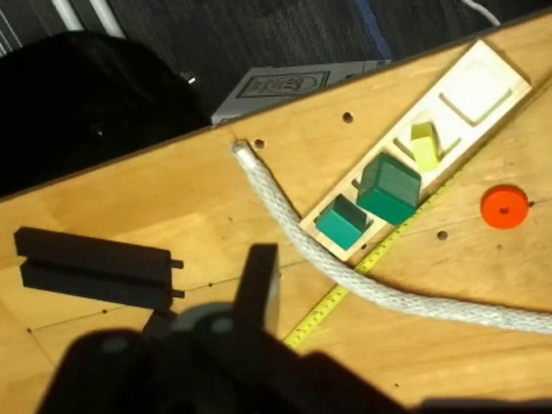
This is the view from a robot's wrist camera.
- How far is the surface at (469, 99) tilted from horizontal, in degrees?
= 7
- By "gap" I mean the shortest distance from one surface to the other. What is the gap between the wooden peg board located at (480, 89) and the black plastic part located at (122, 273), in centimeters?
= 14
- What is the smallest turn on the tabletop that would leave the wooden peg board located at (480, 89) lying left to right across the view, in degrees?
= 52
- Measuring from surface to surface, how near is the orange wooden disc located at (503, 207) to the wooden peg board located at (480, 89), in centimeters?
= 3
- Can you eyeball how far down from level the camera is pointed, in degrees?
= 57
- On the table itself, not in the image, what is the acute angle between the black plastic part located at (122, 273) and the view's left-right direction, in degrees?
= 2
